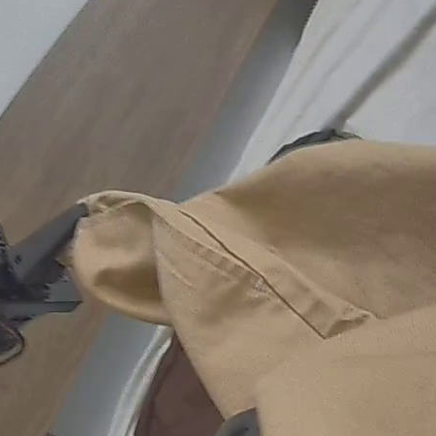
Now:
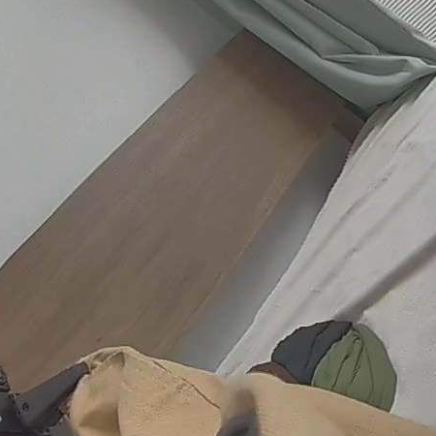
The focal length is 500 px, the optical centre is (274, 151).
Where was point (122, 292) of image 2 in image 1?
[105, 149]
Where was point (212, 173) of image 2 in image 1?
[182, 21]
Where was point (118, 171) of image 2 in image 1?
[85, 31]
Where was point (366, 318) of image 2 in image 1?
[350, 124]
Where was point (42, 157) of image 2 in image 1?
[6, 29]
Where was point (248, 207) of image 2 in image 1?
[223, 51]
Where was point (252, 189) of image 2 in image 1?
[225, 33]
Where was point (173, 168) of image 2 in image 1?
[142, 20]
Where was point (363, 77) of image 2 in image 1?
out of view
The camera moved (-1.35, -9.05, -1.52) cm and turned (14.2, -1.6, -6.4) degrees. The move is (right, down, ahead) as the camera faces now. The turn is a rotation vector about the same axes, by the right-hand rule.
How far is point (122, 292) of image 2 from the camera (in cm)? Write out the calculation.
Match in image 1: (105, 149)
Lens distortion: too large to triangulate
Estimated depth ≈ 102.9 cm
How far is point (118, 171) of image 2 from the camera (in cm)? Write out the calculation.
Match in image 1: (85, 31)
Lens distortion: too large to triangulate
Estimated depth ≈ 115.3 cm
